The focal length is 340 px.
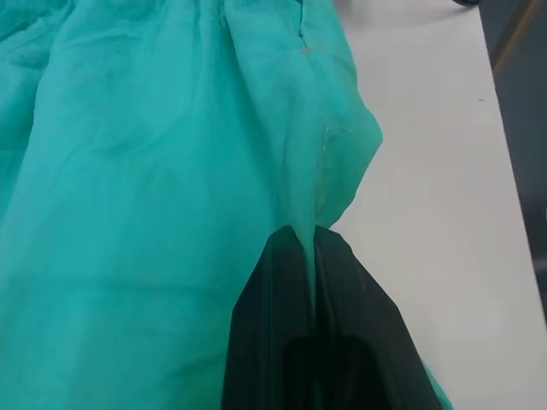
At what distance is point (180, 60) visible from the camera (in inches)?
6.44

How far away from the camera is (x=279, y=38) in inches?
5.60

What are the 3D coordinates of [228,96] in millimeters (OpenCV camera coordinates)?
(-20, -48, 148)

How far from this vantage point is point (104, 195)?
0.13 m

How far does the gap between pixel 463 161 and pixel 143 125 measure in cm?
16.1

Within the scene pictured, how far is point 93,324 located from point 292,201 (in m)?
0.08

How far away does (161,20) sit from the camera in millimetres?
178

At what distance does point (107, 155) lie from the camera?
140 millimetres

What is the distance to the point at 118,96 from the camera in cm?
15.6

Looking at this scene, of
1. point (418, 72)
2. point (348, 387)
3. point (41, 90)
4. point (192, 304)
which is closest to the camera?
point (348, 387)

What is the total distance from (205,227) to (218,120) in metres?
0.05

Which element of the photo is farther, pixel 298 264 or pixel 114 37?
pixel 114 37

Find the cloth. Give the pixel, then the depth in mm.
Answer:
(171,171), 137 mm

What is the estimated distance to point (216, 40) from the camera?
163mm

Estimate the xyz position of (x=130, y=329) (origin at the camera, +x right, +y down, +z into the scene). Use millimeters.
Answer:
(-46, 39, 107)

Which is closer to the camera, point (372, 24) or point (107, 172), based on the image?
point (107, 172)

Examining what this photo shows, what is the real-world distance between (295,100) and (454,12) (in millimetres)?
222

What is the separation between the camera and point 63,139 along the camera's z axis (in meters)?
0.14
